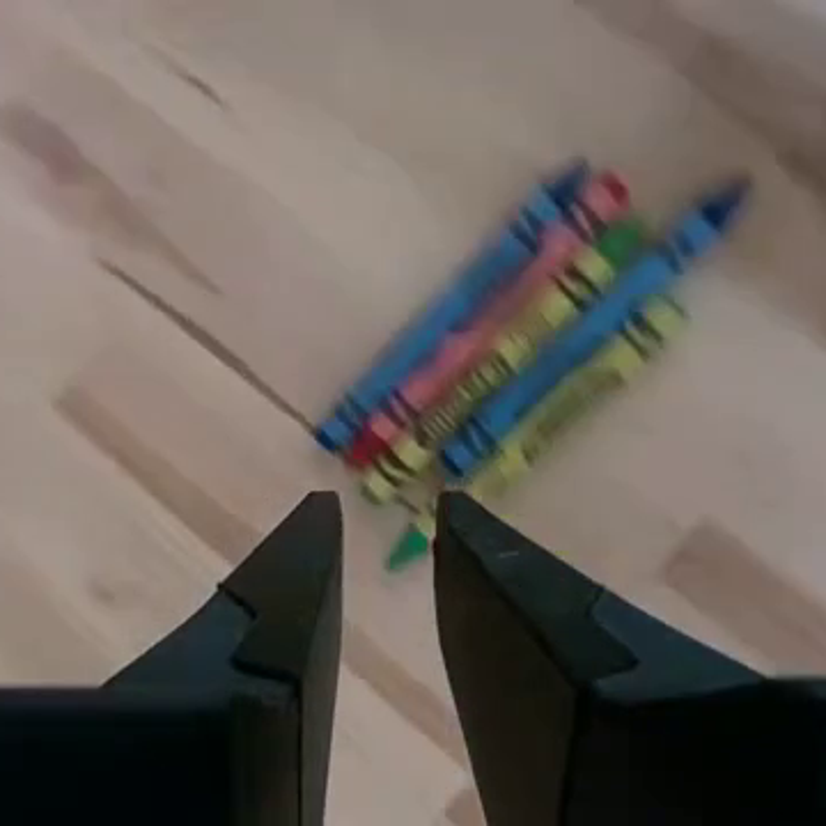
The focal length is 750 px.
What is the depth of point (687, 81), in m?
0.167
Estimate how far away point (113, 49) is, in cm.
20.9
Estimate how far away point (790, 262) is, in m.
0.162
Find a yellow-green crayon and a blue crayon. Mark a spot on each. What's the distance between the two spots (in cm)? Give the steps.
Yellow-green crayon: at (593, 382), depth ≈ 17.0 cm
Blue crayon: at (698, 230), depth ≈ 16.2 cm
Offset across the image ≈ 3.9 cm
Depth offset = 17.0 - 16.2 = 0.8 cm
Total distance = sqrt(offset across the image^2 + depth offset^2) = sqrt(3.9^2 + 0.8^2) = 4.0 cm
